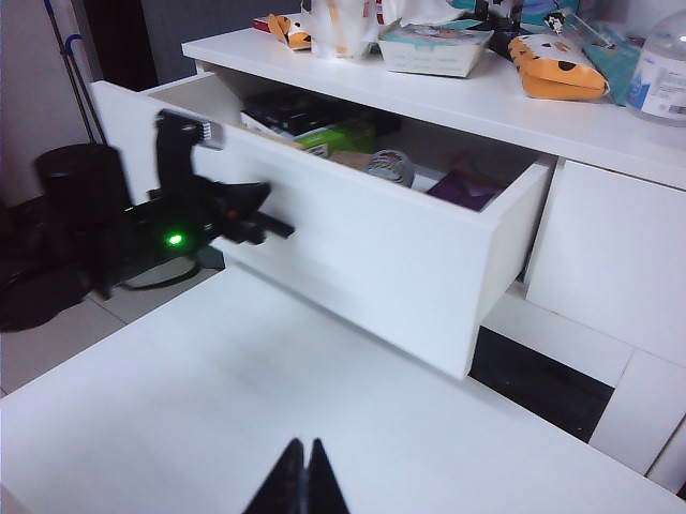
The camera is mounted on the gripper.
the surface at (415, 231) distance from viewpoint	0.451 metres
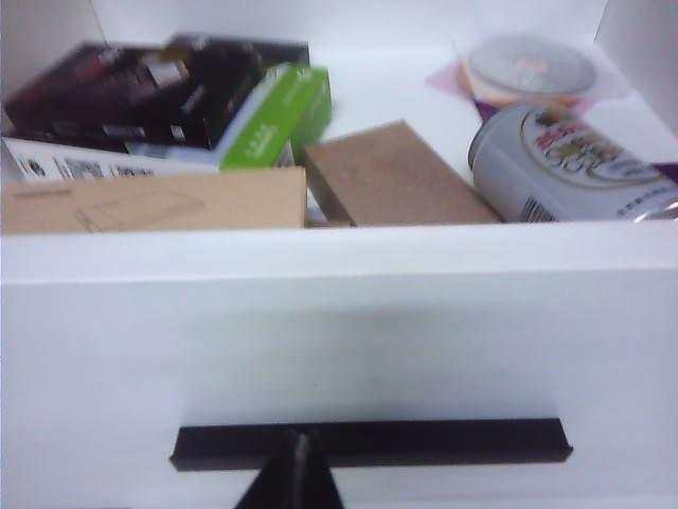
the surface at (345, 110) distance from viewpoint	0.431 metres
